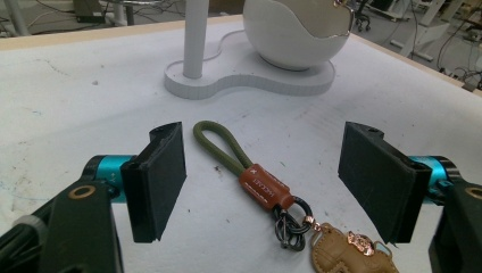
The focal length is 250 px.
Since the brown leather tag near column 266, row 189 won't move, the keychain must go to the left in the image to meet it.
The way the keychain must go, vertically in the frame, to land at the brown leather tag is up.
